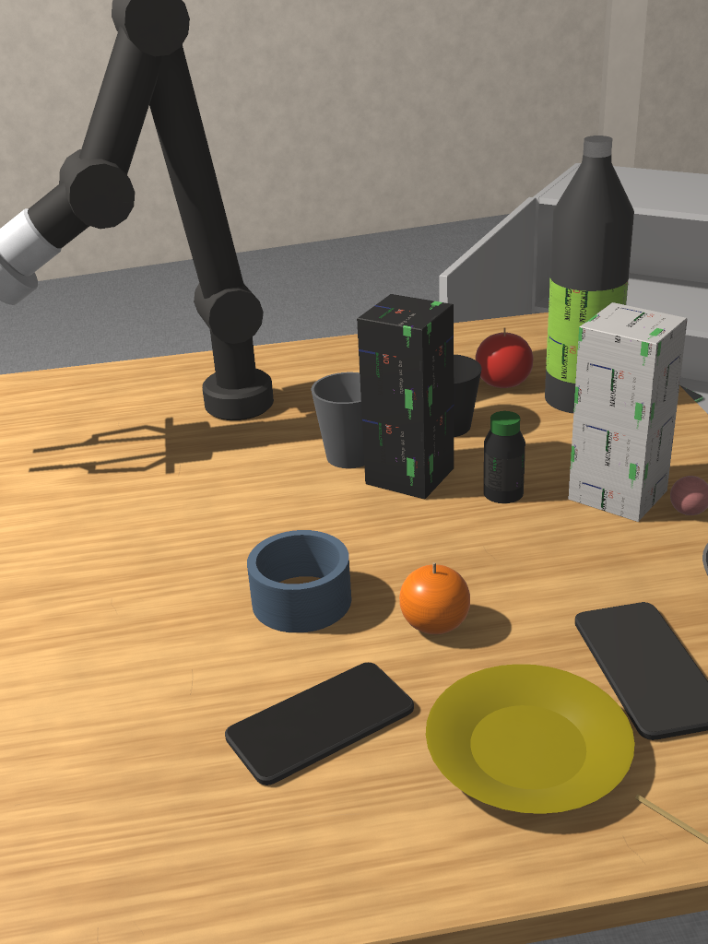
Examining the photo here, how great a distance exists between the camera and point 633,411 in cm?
102.4

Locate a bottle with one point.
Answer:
(585, 262)

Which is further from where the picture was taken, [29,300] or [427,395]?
[29,300]

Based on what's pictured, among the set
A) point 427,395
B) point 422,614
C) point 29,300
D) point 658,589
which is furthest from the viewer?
point 29,300

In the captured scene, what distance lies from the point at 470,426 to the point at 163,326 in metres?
2.794

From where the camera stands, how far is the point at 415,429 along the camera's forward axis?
43.11 inches

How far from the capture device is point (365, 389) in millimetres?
1103

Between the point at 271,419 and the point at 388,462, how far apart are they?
0.738 feet

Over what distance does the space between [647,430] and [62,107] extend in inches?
141.75

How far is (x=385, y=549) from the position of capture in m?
1.059

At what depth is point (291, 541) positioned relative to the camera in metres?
1.006

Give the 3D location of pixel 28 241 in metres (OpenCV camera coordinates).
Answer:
(-0.332, -0.235, 1.095)

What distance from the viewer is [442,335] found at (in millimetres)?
1077

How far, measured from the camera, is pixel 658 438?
41.56 inches

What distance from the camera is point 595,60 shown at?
4.568m

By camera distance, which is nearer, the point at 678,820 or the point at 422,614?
the point at 678,820

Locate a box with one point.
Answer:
[407,394]

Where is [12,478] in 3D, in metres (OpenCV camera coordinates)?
(-0.385, 0.008, 1.214)

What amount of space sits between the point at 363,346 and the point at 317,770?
44.1cm
